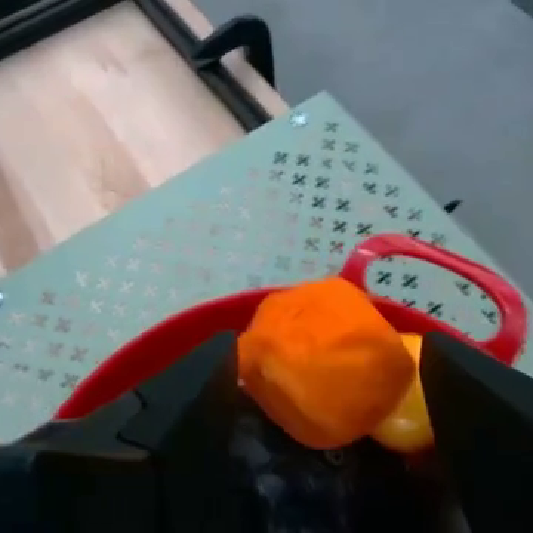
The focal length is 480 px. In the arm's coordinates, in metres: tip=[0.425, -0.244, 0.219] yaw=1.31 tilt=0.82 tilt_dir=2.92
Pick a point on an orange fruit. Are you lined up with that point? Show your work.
Orange fruit: at (322, 359)
Spot straight below the gripper: (333, 351)
Gap right in the picture ≈ -0.003 m
Gap up in the picture ≈ -0.004 m
Picture right, in the arm's axes = (cos(yaw), sin(yaw)) = (cos(1.31), sin(1.31)) = (0.258, 0.966)
Picture up, in the arm's axes = (-sin(yaw), cos(yaw)) = (-0.966, 0.258)
Move = gap right × picture right + gap up × picture up = -0.003 × (0.258, 0.966) + (-0.004) × (-0.966, 0.258) = (0.003, -0.004) m
New position = tip + move = (0.425, -0.244) + (0.003, -0.004) = (0.428, -0.248) m
Length of the move = √(0.003² + (-0.004)²) = 0.005 m
Lined up (within 0.02 m)? 0.005 < 0.02, so yes
